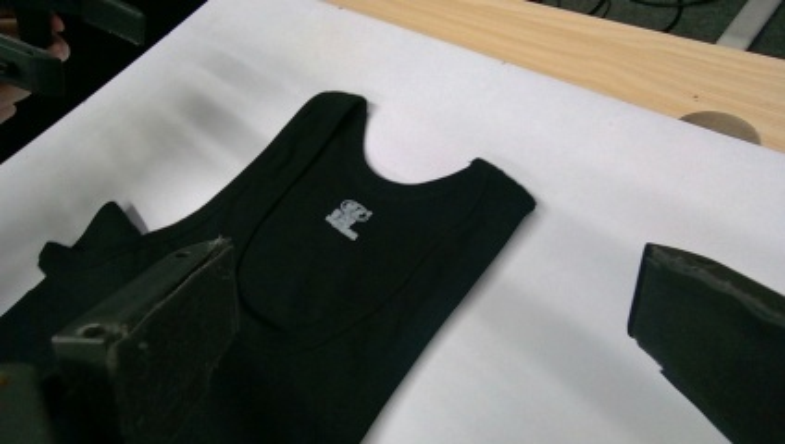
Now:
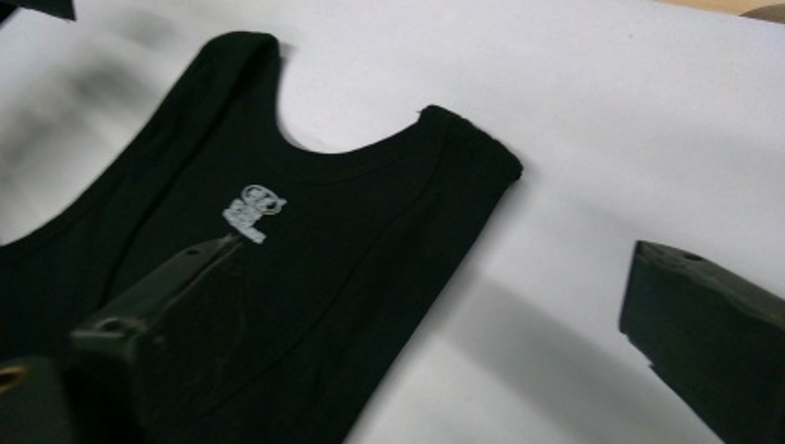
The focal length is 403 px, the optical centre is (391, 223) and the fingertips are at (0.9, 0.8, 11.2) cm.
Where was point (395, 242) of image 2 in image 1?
[449, 245]
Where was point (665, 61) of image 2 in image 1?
[631, 143]
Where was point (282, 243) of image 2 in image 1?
[368, 241]
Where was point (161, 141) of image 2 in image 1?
[277, 164]
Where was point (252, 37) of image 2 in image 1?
[349, 97]
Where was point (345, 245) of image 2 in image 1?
[415, 244]
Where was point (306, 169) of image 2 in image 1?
[387, 192]
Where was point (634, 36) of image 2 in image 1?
[612, 124]
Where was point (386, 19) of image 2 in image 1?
[445, 93]
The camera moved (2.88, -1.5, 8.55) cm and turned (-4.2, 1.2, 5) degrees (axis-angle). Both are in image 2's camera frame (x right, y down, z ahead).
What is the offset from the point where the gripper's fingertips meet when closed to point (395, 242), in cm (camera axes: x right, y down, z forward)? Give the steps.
In image 1: (449, 245)
Lens distortion: small
Without the rotation = (449, 245) rotated by (4.2, -1.2, -5) degrees = (441, 211)
Parallax in x = 441 - 395 = 46 px
Pixels from centre = 441 - 391 = 50 px
Depth = (focal length * move right - pixels from centre * move ahead) / parallax = (403 * 2.88 - 50 * 8.55) / 46 = (1160.64 - 427.5) / 46 = 733.14 / 46 = 15.9 cm
Right of the camera = (x - centre x) * depth / focal length = (395 - 391) * 15.9 / 403 = 0.2 cm
Down from the camera = (y - centre y) * depth / focal length = (242 - 223) * 15.9 / 403 = 0.7 cm
From the fingertips = (right, down, depth) - fingertips = (0.2, 0.7, 15.9) - (0.9, 0.8, 11.2) = (-0.7, -0.1, 4.7) cm
Is that point where the fingertips would close? no
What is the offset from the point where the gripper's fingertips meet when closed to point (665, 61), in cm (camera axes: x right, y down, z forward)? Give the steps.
In image 1: (631, 143)
Lens distortion: small
Without the rotation = (631, 143) rotated by (4.2, -1.2, -5) degrees = (615, 92)
Parallax in x = 615 - 665 = -50 px
Pixels from centre = 615 - 391 = 224 px
Depth = (focal length * move right - pixels from centre * move ahead) / parallax = (403 * 2.88 - 224 * 8.55) / (-50) = (1160.64 - 1915.2) / (-50) = -754.56 / (-50) = 15.1 cm
Right of the camera: about 10.4 cm
Down from the camera: about -6.2 cm
From the fingertips = (right, down, depth) - fingertips = (10.4, -6.2, 15.1) - (0.9, 0.8, 11.2) = (9.5, -7.0, 3.9) cm
Is that point where the fingertips would close? no
